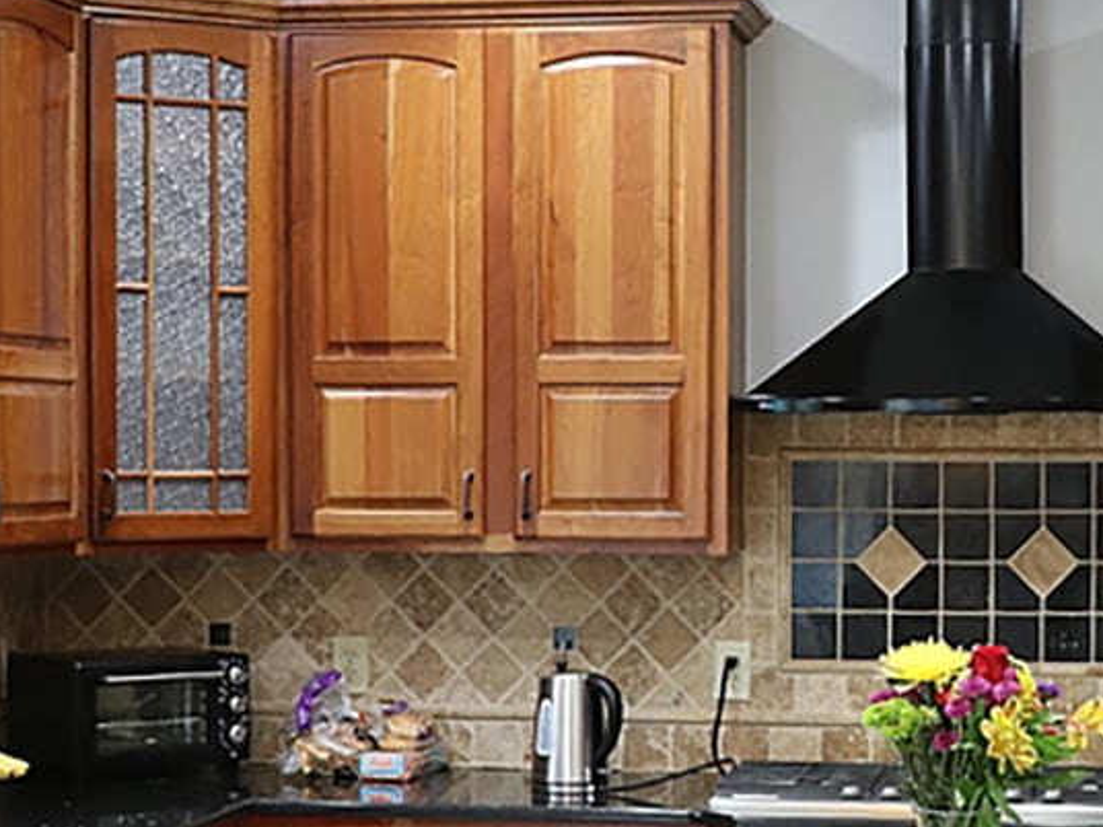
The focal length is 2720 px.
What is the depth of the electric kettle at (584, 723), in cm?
565.6
